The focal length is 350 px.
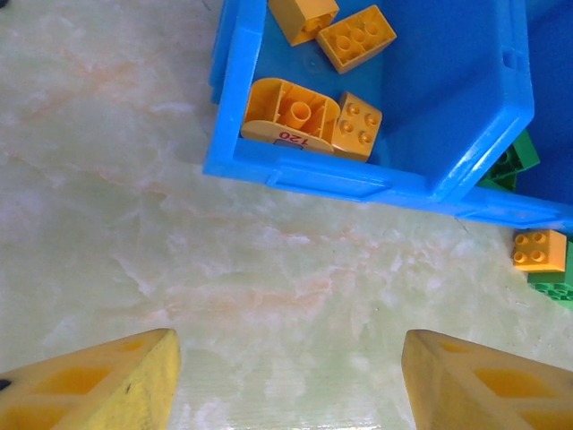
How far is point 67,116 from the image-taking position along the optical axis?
21.6 cm

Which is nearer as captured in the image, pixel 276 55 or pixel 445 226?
pixel 276 55

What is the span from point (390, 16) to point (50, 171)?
0.289m

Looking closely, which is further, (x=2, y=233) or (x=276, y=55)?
(x=276, y=55)

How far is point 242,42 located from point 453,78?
5.83 inches

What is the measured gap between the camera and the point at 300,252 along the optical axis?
0.250 m

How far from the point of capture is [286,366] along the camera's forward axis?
0.232 m

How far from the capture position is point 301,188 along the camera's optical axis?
9.01 inches

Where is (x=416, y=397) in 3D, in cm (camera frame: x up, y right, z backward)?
(-4.6, 3.3, -8.7)

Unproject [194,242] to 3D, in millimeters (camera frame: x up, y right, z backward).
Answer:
(-18, -59, -227)

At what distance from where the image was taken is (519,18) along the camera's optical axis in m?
0.201

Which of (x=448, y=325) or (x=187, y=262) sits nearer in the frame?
(x=187, y=262)

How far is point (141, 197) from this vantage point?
22.1cm

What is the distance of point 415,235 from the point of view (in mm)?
286

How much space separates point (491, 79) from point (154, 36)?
0.218 meters

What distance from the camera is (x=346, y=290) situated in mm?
256

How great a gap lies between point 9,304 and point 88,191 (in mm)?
73

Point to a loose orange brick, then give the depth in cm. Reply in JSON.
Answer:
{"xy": [539, 250], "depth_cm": 29.6}
